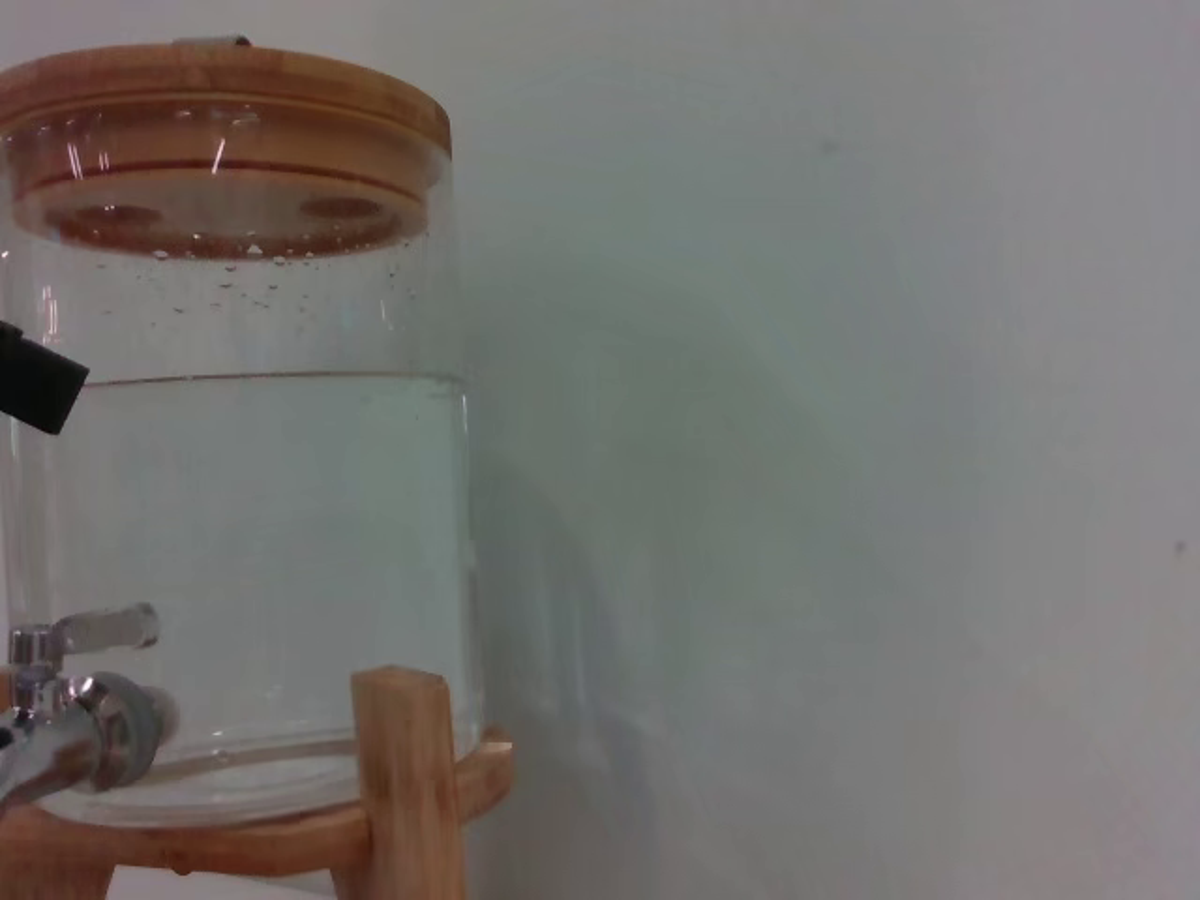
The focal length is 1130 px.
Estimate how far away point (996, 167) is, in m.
0.395
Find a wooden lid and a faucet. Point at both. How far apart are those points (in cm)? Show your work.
Wooden lid: pixel (210, 150), depth ≈ 33.0 cm
Faucet: pixel (89, 732), depth ≈ 31.4 cm
Offset across the image ≈ 16.6 cm
Depth offset = 33.0 - 31.4 = 1.6 cm
Distance = √(offset across the image² + depth offset²) = √(16.6² + 1.6²) = 16.7 cm
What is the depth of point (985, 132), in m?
0.397
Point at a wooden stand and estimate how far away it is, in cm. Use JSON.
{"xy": [389, 844], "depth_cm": 32.3}
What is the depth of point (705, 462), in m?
0.451
